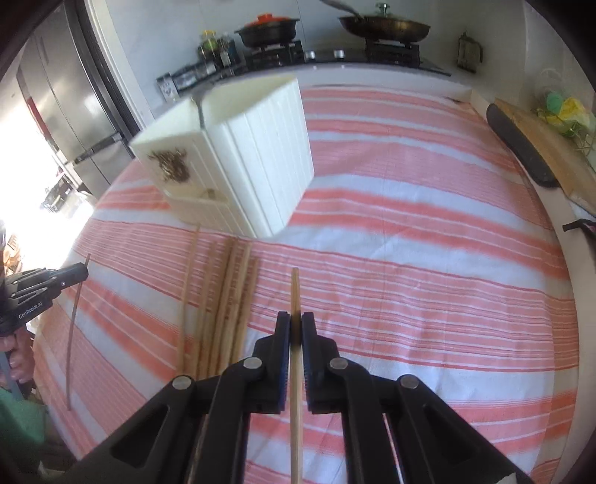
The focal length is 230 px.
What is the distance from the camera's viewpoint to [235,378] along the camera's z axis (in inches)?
2.52

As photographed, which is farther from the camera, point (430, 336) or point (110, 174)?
point (110, 174)

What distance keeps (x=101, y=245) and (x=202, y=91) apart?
298 millimetres

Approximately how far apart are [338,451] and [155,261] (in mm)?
269

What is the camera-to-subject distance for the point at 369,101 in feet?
1.237

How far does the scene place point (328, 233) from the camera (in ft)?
0.705

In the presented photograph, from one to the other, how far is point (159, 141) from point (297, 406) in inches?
8.38

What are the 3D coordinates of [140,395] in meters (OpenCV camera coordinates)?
(-0.149, 0.134, 0.155)

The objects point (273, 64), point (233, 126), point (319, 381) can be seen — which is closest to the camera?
point (319, 381)

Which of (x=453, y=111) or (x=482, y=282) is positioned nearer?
(x=482, y=282)

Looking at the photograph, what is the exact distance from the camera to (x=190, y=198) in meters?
0.210

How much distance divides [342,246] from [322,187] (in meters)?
0.084

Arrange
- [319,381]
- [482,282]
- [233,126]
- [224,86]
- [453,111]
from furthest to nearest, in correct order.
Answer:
[453,111] → [224,86] → [482,282] → [233,126] → [319,381]

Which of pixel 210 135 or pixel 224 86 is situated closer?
pixel 210 135

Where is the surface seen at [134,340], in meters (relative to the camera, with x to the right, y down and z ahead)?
(-0.170, 0.088, 0.189)

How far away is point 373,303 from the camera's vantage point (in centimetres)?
17.2

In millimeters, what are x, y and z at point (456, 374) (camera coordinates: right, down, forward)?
(124, 90, 125)

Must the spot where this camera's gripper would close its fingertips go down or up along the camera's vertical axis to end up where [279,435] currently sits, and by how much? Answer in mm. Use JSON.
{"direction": "down", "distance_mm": 94}

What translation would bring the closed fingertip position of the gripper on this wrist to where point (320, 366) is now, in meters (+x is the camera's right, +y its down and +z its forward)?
(0.008, 0.001, -0.057)

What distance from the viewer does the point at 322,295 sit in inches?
7.26

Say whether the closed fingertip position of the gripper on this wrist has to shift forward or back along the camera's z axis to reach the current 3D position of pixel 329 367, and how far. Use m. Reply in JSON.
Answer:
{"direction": "back", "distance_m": 0.058}

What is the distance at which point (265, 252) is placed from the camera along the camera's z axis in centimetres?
21.6

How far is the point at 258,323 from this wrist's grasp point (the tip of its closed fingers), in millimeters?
62

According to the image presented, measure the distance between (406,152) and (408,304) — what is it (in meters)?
0.211

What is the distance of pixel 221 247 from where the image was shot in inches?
9.07

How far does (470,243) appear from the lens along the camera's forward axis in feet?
0.582

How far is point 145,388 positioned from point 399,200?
321 millimetres
